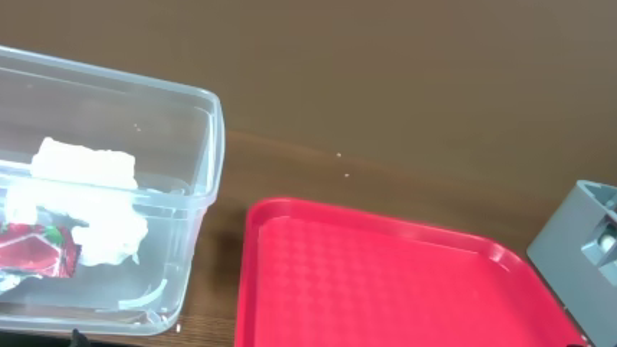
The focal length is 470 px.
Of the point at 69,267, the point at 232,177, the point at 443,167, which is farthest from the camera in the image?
the point at 443,167

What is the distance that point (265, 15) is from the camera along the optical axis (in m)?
0.546

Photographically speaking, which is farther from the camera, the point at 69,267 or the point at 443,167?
the point at 443,167

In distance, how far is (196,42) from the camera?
0.554 meters

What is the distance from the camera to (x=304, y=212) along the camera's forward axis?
1.497 ft

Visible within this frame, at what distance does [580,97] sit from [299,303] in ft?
1.668

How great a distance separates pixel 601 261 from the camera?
41.1cm

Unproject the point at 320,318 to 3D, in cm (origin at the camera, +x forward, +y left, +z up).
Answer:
(34.3, -0.9, -10.9)

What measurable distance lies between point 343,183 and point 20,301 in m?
0.356

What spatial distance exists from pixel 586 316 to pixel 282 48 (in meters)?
0.429

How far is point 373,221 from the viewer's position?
0.470 metres

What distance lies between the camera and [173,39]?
0.551 metres

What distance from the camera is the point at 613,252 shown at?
1.324ft

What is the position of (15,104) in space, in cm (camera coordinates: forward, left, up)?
(38.5, 23.2, 5.4)

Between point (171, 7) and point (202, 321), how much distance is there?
366mm

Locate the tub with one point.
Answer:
[202, 146]

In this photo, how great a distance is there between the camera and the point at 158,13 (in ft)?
1.761

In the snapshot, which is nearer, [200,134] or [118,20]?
[200,134]
